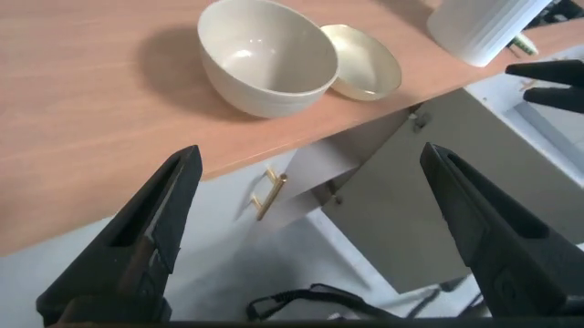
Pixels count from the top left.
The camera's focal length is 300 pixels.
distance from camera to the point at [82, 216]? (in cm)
20.1 cm.

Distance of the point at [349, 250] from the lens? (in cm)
115.0 cm.

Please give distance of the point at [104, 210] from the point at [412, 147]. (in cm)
64.1 cm.

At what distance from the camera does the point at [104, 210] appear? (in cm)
20.8 cm.

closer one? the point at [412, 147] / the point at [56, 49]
The point at [56, 49].

